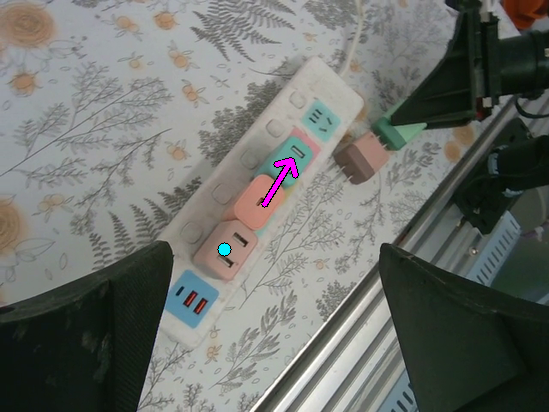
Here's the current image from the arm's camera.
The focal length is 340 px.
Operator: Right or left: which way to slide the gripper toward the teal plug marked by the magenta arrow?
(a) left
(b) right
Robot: (b) right
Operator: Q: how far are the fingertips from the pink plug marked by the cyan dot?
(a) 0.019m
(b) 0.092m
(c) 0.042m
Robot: (b) 0.092m
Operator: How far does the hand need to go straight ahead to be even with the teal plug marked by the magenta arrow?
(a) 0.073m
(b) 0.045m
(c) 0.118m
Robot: (c) 0.118m
